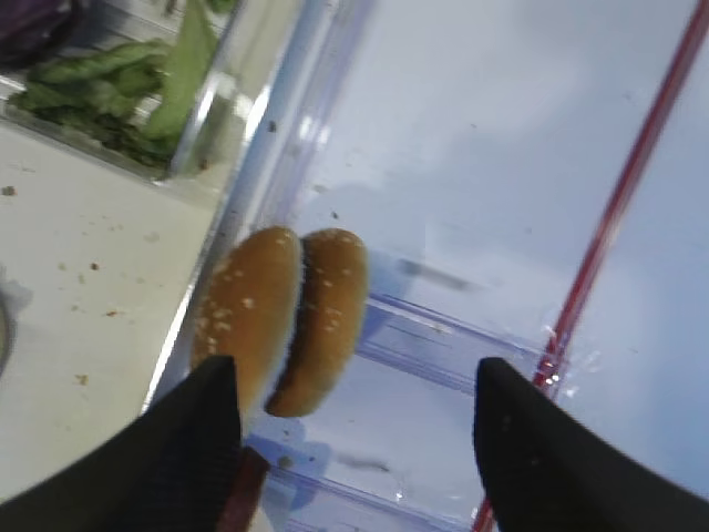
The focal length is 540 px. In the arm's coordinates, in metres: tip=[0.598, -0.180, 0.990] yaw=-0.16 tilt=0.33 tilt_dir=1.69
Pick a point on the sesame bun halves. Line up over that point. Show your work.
Sesame bun halves: at (283, 321)
Going straight down, the gripper lands at: (384, 290)
Gap right in the picture ≈ -0.033 m
Gap up in the picture ≈ 0.003 m
Picture right, in the arm's axes = (cos(yaw), sin(yaw)) = (cos(-0.16), sin(-0.16)) = (0.987, -0.159)
Picture up, in the arm's axes = (-sin(yaw), cos(yaw)) = (0.159, 0.987)
Move = gap right × picture right + gap up × picture up = -0.033 × (0.987, -0.159) + 0.003 × (0.159, 0.987) = (-0.032, 0.008) m
Target = tip + move = (0.598, -0.180) + (-0.032, 0.008) = (0.566, -0.172) m
Length of the move = √((-0.032)² + 0.008²) = 0.033 m
Already lined up (within 0.02 m)? 0.033 ≥ 0.02, so no
